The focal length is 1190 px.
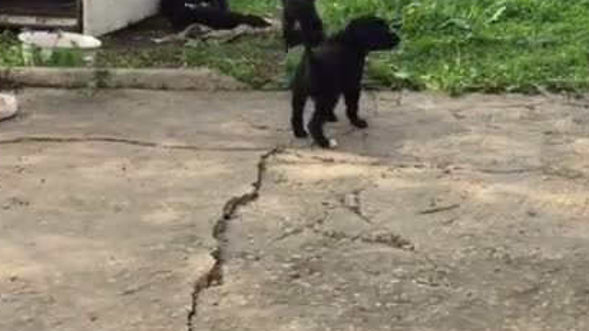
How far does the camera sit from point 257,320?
10.7 feet

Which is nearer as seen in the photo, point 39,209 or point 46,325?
point 46,325

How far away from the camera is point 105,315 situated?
10.8ft

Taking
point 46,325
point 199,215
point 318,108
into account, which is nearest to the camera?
point 46,325

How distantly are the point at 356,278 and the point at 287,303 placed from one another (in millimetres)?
277

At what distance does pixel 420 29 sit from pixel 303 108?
226cm

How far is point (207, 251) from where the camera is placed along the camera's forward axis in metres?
3.78

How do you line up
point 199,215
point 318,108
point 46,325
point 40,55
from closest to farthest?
point 46,325 < point 199,215 < point 318,108 < point 40,55

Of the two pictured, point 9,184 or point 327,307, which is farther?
point 9,184

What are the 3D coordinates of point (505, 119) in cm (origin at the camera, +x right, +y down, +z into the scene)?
(97, -21, 547)

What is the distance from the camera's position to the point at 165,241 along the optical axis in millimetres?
3872

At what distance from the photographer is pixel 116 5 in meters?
7.43

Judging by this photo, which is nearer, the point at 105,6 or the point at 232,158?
the point at 232,158

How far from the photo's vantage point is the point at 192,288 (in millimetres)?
3481

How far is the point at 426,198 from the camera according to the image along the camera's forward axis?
433cm

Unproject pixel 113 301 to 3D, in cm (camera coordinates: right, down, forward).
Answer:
(-51, 39, 339)

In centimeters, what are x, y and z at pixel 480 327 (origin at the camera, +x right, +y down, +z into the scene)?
(51, 44, 324)

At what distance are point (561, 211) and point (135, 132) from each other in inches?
77.7

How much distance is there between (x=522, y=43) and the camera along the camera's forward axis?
6882mm

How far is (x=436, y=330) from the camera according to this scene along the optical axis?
3217 mm

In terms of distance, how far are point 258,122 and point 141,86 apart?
927 mm

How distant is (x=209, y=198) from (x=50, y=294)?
0.99 metres

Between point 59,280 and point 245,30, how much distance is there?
3.93 m
